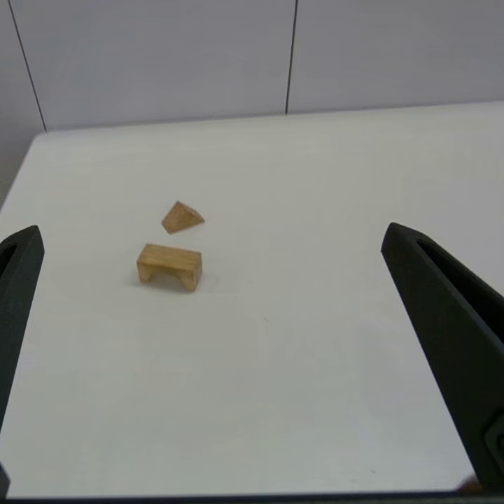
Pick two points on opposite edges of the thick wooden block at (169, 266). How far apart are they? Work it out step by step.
Actual size ≈ 6.5 cm
Edge pixels: (137, 261), (201, 272)
Size in the image = √((201 - 137)² + (272 - 261)²) = 65 px
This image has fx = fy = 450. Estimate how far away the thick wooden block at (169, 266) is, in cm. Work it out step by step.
Depth = focal length · actual size / size in the image = 450 · 6.5 / 65 = 45.0 cm
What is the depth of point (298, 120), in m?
0.720
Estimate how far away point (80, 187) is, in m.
0.608
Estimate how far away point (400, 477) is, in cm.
32.0
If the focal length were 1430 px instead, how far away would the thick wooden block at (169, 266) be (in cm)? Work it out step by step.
Depth = focal length · actual size / size in the image = 1430 · 6.5 / 65 = 143.0 cm
